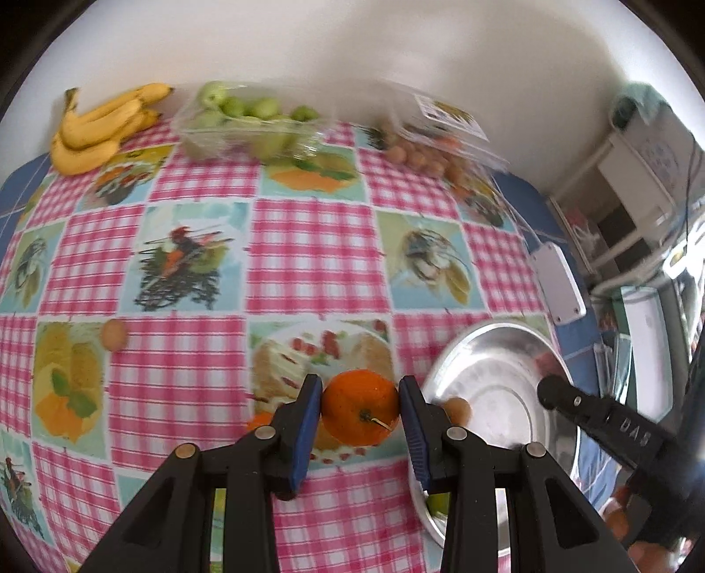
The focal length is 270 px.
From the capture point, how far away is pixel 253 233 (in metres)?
0.23

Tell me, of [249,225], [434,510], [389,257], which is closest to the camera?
[434,510]

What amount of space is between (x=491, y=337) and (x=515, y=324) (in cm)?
3.1

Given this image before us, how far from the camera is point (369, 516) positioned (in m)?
0.17

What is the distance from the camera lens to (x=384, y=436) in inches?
4.59

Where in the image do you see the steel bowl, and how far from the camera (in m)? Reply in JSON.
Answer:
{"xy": [498, 353], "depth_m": 0.253}

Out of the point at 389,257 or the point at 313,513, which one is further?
the point at 389,257

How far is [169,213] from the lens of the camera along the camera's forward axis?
211mm

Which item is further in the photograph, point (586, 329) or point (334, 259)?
point (586, 329)

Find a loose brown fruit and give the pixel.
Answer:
(113, 335)

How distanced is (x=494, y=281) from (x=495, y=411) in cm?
15.6

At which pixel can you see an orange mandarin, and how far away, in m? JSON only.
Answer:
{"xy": [359, 412], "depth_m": 0.108}

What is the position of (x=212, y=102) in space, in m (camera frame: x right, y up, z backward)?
(-0.177, 0.254, -0.223)

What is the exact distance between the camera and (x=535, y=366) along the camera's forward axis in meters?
0.26

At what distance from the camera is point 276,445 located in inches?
2.80

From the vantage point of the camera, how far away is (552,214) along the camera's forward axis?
470 millimetres

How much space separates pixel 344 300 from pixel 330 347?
0.04 m

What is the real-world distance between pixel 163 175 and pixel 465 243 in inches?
14.78

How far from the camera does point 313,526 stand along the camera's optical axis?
152 millimetres

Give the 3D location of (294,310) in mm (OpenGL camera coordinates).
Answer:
(-50, 0, -215)
